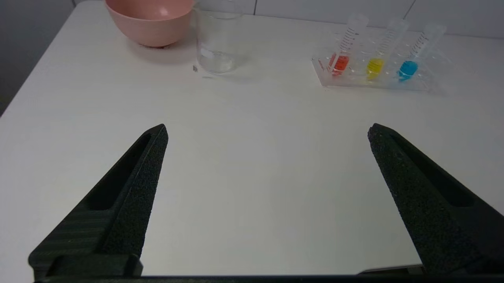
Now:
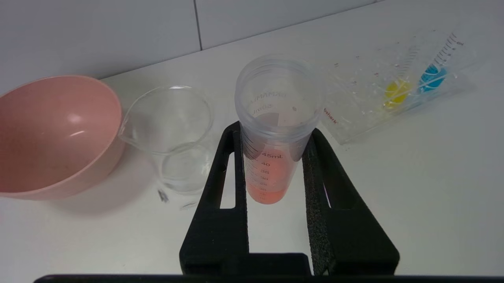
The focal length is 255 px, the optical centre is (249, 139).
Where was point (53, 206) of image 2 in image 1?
[129, 51]
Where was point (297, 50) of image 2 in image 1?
[321, 32]
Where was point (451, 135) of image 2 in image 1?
[410, 110]
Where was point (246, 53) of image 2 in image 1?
[283, 22]
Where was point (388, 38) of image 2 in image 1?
[394, 47]
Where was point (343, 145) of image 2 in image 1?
[325, 87]
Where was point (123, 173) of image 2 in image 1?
[175, 51]
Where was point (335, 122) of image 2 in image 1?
[326, 73]
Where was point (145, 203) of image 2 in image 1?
[182, 68]
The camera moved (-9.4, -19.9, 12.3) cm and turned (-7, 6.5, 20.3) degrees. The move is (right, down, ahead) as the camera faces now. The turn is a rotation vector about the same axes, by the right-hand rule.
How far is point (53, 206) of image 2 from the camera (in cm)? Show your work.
Match in image 1: (129, 51)
Lens distortion: small
With the camera's turn undone = (129, 51) rotated by (7, -6.5, -20.3) degrees = (54, 67)
Shift in y = 67 - 206 = -139 px
Pixels from centre = 67 - 139 = -72 px
Depth = (focal length * move down - pixels from centre * move ahead) / shift = (255 * (-19.9) - (-72) * 12.3) / (-139) = (-5074.5 - (-885.6)) / (-139) = -4188.9 / (-139) = 30.1 cm
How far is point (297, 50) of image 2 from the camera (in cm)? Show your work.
Match in image 1: (321, 32)
Lens distortion: small
With the camera's turn undone = (321, 32) rotated by (7, -6.5, -20.3) degrees = (246, -19)
Shift in y = -19 - 50 = -69 px
Pixels from centre = -19 - 139 = -158 px
Depth = (focal length * move down - pixels from centre * move ahead) / shift = (255 * (-19.9) - (-158) * 12.3) / (-69) = (-5074.5 - (-1943.4)) / (-69) = -3131.1 / (-69) = 45.4 cm
